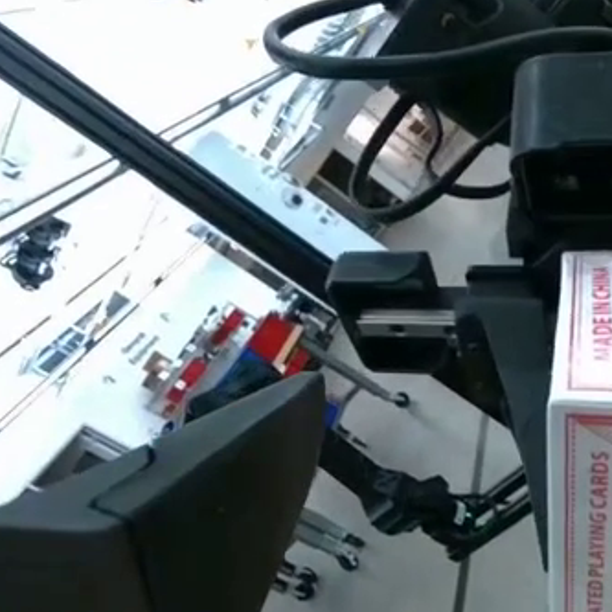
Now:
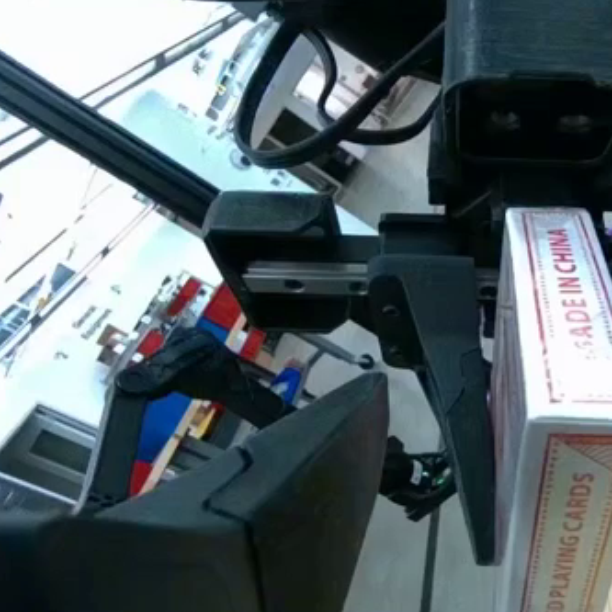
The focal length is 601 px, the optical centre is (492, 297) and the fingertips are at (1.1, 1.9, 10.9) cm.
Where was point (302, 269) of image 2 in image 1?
[403, 315]
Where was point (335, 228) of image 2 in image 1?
[432, 280]
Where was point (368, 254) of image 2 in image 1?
[456, 300]
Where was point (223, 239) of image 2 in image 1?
[343, 290]
